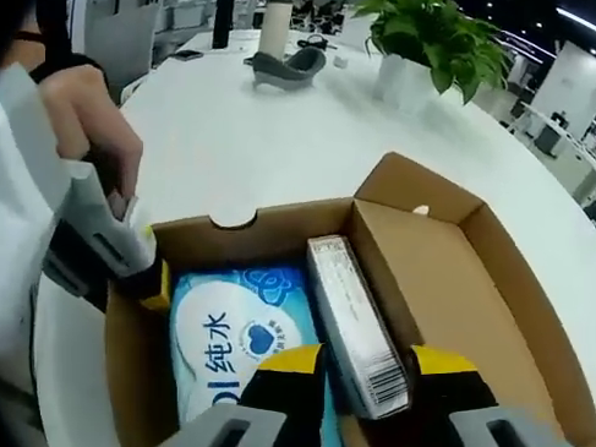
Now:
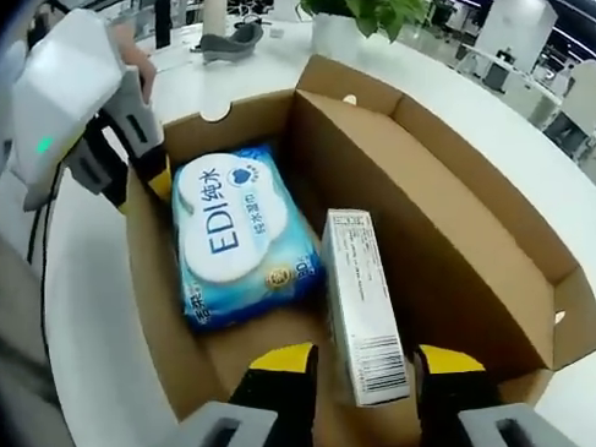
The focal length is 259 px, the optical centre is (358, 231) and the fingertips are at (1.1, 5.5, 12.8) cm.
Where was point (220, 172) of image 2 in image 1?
[232, 323]
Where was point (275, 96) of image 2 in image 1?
[324, 206]
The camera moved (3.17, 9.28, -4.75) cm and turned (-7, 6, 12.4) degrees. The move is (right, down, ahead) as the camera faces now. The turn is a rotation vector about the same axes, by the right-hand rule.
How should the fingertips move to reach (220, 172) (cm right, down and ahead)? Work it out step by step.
Match in image 1: (232, 323)
Lens distortion: too large to triangulate
Estimated depth: about 16.8 cm
Right of the camera: about -10.2 cm
Down from the camera: about -4.4 cm
Offset = (right, down, depth) - fingertips = (-10.2, -4.4, 16.8) - (1.1, 5.5, 12.8) = (-11.3, -9.9, 4.0) cm
Is that point where the fingertips would close? no
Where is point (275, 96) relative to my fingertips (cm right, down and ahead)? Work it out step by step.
Match in image 1: (324, 206)
Lens distortion: too large to triangulate
Estimated depth: about 19.8 cm
Right of the camera: about -7.3 cm
Down from the camera: about -12.0 cm
Offset = (right, down, depth) - fingertips = (-7.3, -12.0, 19.8) - (1.1, 5.5, 12.8) = (-8.4, -17.5, 7.0) cm
Is that point where the fingertips would close? no
